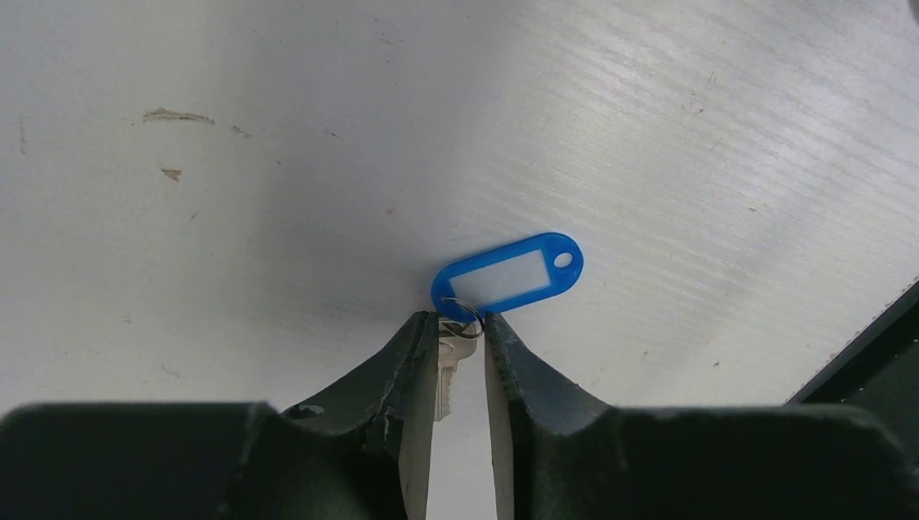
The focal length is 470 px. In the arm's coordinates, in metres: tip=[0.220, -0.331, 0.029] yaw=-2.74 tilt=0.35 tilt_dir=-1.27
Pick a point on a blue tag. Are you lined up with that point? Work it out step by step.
Blue tag: at (515, 275)
Where the gripper would land: (460, 312)
Offset right in the image: about 0.017 m
Offset up in the image: about 0.012 m
Image right, in the arm's axes = (cos(yaw), sin(yaw)) = (cos(-2.74), sin(-2.74)) = (-0.920, -0.391)
Image up, in the arm's axes = (-sin(yaw), cos(yaw)) = (0.391, -0.920)
Move = offset right * image right + offset up * image up = 0.017 * (-0.920, -0.391) + 0.012 * (0.391, -0.920) = (-0.011, -0.018) m
Goal = tip + move = (0.220, -0.331) + (-0.011, -0.018) = (0.209, -0.349) m
Length of the move = sqrt((-0.011)^2 + (-0.018)^2) = 0.021 m
Lined up (within 0.02 m)? 0.021 >= 0.02, so no
